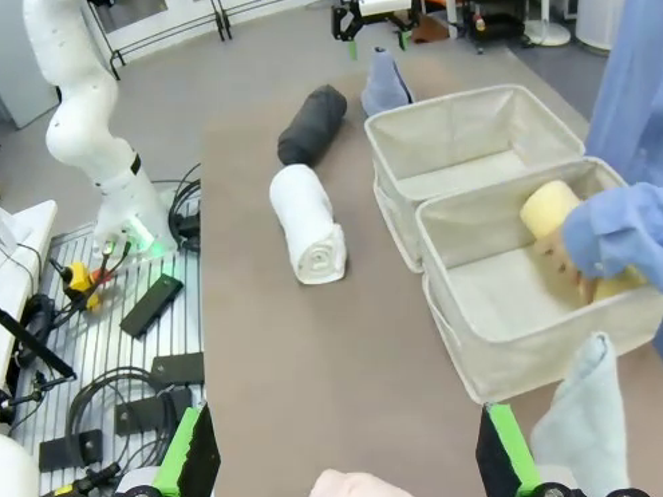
Which of the surface at (x=624, y=148) and the surface at (x=596, y=62) is at the greater distance from the camera?
Answer:
The surface at (x=596, y=62)
How much further from the camera does the surface at (x=465, y=249) appear to be than the surface at (x=552, y=385)?
Answer:
About 12.5 centimeters
Would you say the surface at (x=102, y=165) or the surface at (x=470, y=350) is farther from the camera?
Answer:
The surface at (x=102, y=165)
Tell me the distance from the viewpoint to the surface at (x=198, y=371).
Answer:
About 81.2 centimeters
How far is the surface at (x=552, y=385) located from the surface at (x=198, y=371)?
Answer:
About 57.6 centimeters
